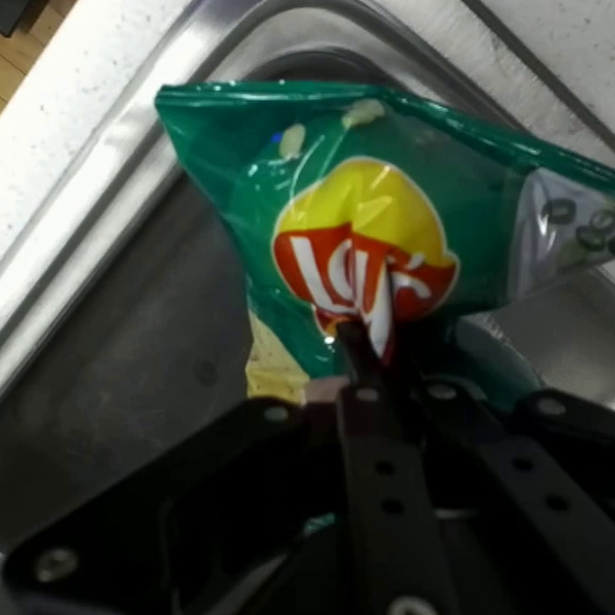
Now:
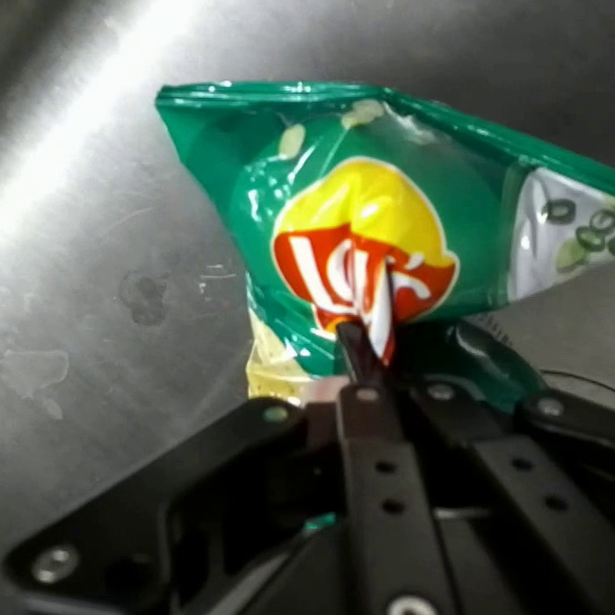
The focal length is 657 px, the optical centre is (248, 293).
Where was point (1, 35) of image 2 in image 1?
[135, 261]
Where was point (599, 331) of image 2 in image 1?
hidden
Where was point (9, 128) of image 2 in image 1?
[135, 301]
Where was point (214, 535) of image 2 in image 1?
on the gripper
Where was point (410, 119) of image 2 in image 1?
moved
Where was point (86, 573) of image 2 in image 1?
on the gripper
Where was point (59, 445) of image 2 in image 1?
hidden
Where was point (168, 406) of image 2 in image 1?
hidden
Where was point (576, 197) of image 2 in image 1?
moved
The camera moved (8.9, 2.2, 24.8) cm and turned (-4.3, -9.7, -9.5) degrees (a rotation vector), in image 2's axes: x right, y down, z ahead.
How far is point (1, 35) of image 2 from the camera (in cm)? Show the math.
In image 1: (135, 261)
Lens distortion: small
Corrected for the turn = (135, 261) rotated by (4.3, 9.7, 9.5) degrees = (257, 203)
Parallax in x = 257 − 1 = 256 px
Pixels from centre = 257 − 248 = 9 px
Depth = (focal length × move right − pixels from centre × move ahead) ÷ parallax = (657 × 8.9 − 9 × 24.8) ÷ 256 = (5847.3 − 223.2) ÷ 256 = 5624.1 ÷ 256 = 22.0 cm
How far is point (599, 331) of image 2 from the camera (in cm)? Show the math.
In image 1: hidden, so can't triangulate
Estimated depth ≈ 23.5 cm
